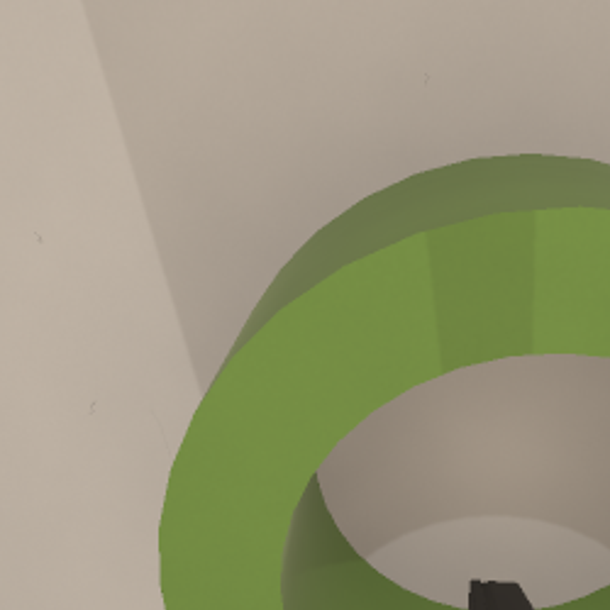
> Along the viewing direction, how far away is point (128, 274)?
16.6 centimeters.
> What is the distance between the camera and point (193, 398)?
17.2 centimeters.
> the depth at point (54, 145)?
16.1 centimeters.
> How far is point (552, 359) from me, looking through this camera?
16.2 centimeters.
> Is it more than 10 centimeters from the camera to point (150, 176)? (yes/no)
Yes.
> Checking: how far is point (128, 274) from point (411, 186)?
5.6 centimeters.
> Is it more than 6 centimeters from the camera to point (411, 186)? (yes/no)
Yes.
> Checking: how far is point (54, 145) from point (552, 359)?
9.7 centimeters.
